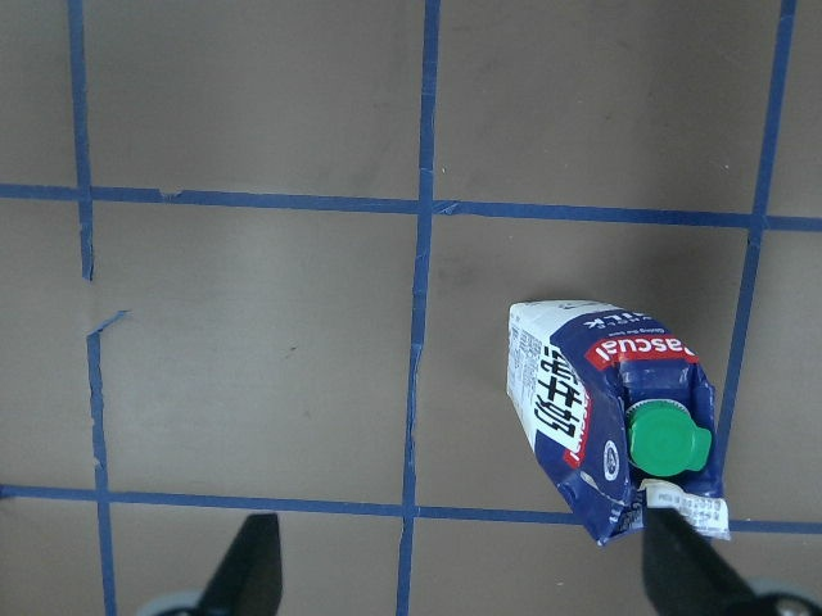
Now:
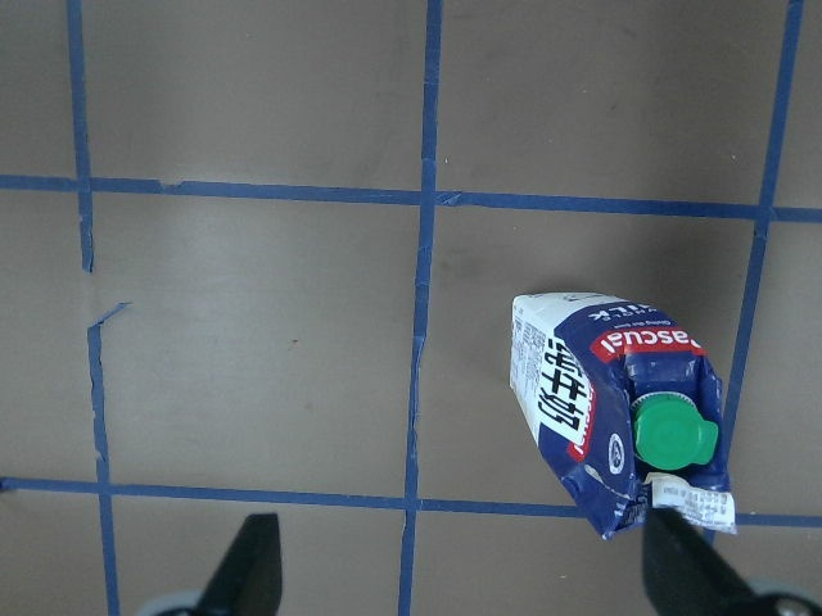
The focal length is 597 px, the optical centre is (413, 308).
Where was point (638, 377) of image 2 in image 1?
[633, 385]
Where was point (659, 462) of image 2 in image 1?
[653, 469]
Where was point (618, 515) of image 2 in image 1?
[613, 521]
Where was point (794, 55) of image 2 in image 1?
[786, 67]
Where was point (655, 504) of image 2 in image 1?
[653, 508]
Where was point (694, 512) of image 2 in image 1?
[688, 518]
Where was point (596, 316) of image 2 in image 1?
[591, 324]
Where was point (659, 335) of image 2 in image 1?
[653, 343]
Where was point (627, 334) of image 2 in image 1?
[621, 342]
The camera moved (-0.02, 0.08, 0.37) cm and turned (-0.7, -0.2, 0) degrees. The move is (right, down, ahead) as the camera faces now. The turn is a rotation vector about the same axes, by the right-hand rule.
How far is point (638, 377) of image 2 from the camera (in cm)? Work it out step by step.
Match in image 1: (633, 385)
Lens distortion: small
Corrected for the turn = (633, 385) rotated by (0.7, 0.2, 0) degrees = (635, 378)
Disparity in x = 635 - 638 = -3 px, too small to triangulate
Depth ≈ 26.3 cm
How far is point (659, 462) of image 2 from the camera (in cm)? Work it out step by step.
Match in image 1: (653, 469)
Lens distortion: small
Corrected for the turn = (653, 469) rotated by (0.7, 0.2, 0) degrees = (655, 461)
Disparity in x = 655 - 659 = -4 px, too small to triangulate
Depth ≈ 25.4 cm
